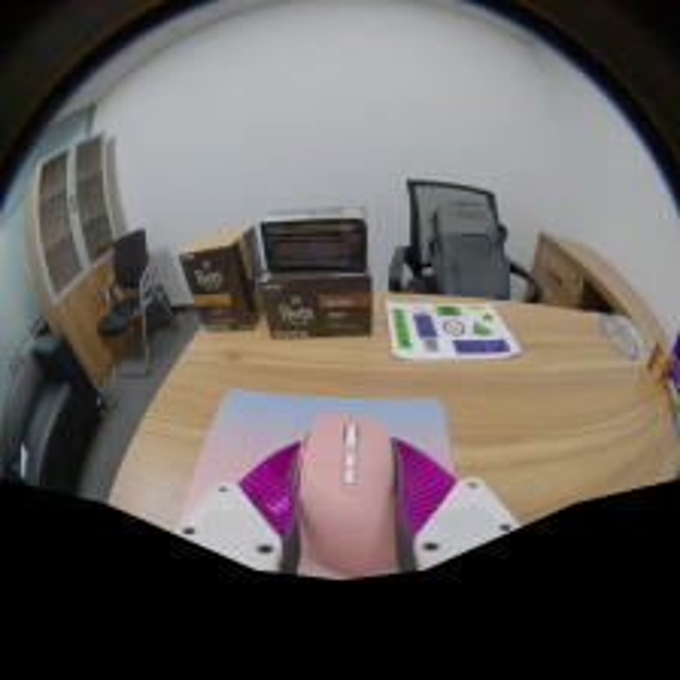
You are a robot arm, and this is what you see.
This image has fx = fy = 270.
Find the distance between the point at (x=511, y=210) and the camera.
121.7 centimetres
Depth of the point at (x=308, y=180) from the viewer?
130.7 centimetres
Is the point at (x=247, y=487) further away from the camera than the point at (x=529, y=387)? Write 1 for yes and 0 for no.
0
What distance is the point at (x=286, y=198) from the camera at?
137.9 centimetres
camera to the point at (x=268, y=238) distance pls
30.8 centimetres
